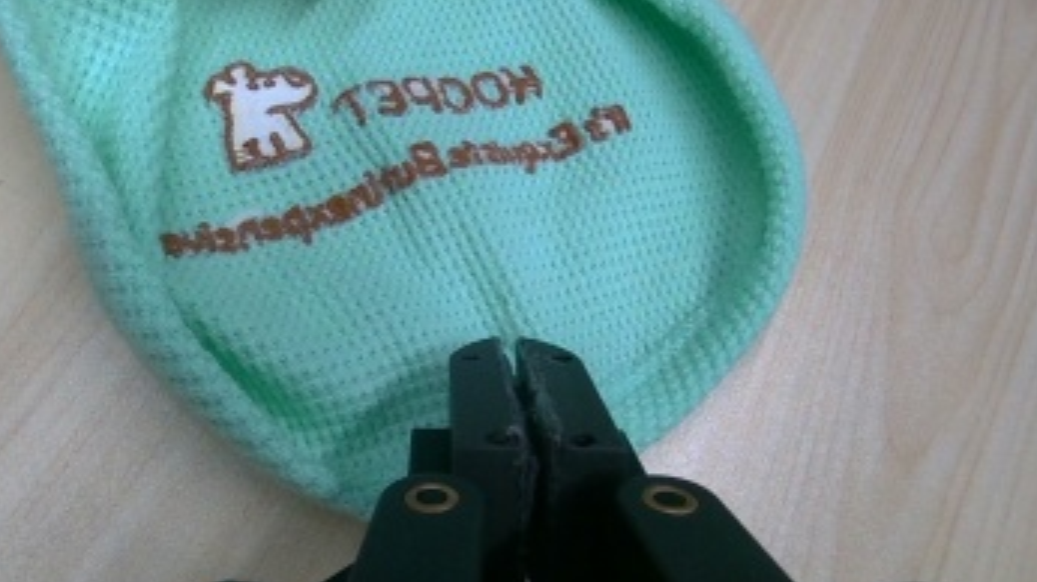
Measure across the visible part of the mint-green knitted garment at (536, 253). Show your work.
Physical size ≈ 12.9 cm
Opposite edges: (85, 253), (795, 253)
Apparent size = 795 − 85 = 710 px
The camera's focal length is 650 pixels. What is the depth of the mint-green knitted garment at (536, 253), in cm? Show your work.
Distance from the camera = focal length × physical size ÷ apparent size = 650 × 12.9 ÷ 710 = 11.8 cm
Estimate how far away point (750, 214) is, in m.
0.13
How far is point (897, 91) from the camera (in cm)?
16.0
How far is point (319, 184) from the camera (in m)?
0.11
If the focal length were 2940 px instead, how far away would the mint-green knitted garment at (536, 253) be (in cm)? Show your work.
Distance from the camera = focal length × physical size ÷ apparent size = 2940 × 12.9 ÷ 710 = 53.4 cm
